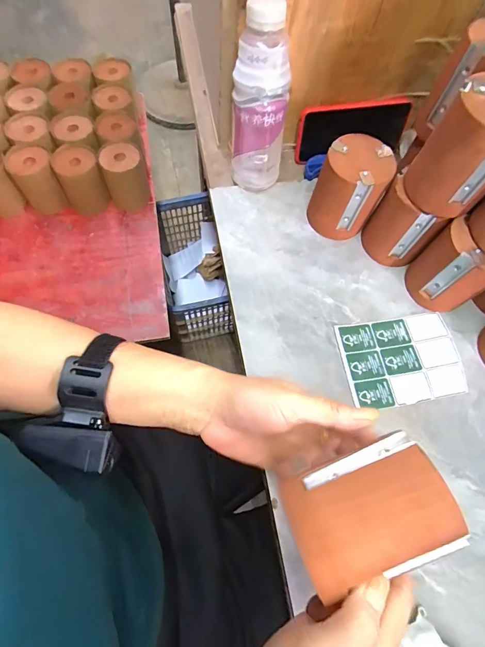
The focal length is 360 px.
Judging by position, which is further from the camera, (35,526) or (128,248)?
(128,248)

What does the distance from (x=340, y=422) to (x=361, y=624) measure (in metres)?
0.117

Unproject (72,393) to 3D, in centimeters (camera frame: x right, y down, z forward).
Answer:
(-13.1, 5.4, 27.7)

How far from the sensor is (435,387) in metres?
0.410

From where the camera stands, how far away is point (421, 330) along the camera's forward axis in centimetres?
43.6

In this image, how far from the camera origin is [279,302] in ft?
1.446

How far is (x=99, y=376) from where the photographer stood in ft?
0.903

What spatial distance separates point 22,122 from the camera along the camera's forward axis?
73.1 cm

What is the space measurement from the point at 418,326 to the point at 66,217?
2.350 ft

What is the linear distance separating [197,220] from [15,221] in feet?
1.660

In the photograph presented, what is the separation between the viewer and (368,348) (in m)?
0.426

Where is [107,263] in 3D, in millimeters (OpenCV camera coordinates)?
(-275, -121, 730)

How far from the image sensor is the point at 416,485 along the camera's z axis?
0.724 feet

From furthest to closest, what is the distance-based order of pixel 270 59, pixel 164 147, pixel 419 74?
pixel 164 147, pixel 419 74, pixel 270 59

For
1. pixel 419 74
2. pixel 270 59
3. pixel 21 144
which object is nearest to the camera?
pixel 270 59

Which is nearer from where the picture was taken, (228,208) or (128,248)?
(228,208)

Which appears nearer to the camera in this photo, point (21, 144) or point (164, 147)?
point (21, 144)

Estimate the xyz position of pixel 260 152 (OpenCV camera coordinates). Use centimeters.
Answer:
(2.3, -21.5, 45.4)

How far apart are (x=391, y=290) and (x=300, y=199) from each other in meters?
0.178

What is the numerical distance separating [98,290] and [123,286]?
0.047 m

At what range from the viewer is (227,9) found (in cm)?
38.1

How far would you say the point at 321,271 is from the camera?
46.5cm

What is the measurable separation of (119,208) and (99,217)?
4.8 cm
